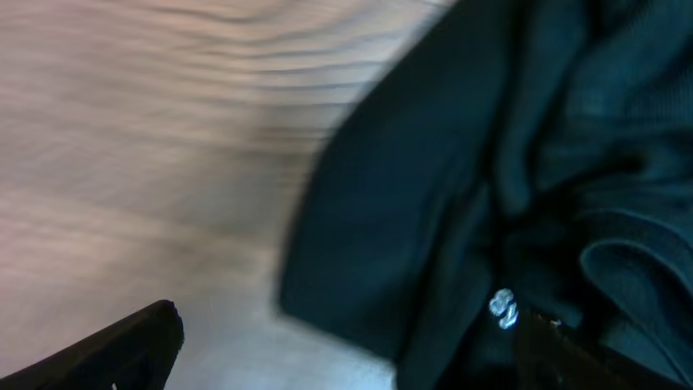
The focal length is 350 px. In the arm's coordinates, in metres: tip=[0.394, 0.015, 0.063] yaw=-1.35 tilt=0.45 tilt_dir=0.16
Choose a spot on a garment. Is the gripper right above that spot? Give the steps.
Garment: pixel (504, 173)
Where the gripper would land: (342, 267)
Offset right in the image ≈ 0.076 m
Offset up in the image ≈ 0.043 m
Image right, in the arm's axes = (cos(yaw), sin(yaw)) = (cos(-1.35), sin(-1.35)) = (0.219, -0.976)
Image up, in the arm's axes = (-sin(yaw), cos(yaw)) = (0.976, 0.219)
Move = offset right · image right + offset up · image up = 0.076 · (0.219, -0.976) + 0.043 · (0.976, 0.219) = (0.059, -0.065) m
Goal = tip + move = (0.394, 0.015) + (0.059, -0.065) = (0.453, -0.050) m
Distance to move = √(0.059² + (-0.065)²) = 0.088 m
Lined up (within 0.02 m)? 0.088 ≥ 0.02, so no
